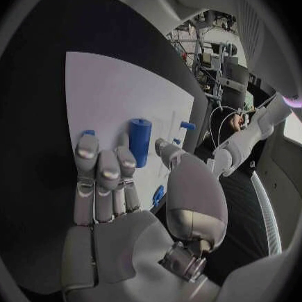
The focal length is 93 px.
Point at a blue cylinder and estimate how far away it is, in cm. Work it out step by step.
Location: (139, 139)
Opposite edges: (129, 143), (149, 143)
Apparent span = 149 - 129 = 20 px
Physical span ~ 3.0 cm
Depth = focal length * physical span / apparent span = 93 * 3.0 / 20 = 13.9 cm
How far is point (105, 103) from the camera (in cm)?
10.5
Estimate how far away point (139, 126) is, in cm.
12.4
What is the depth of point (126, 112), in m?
0.13
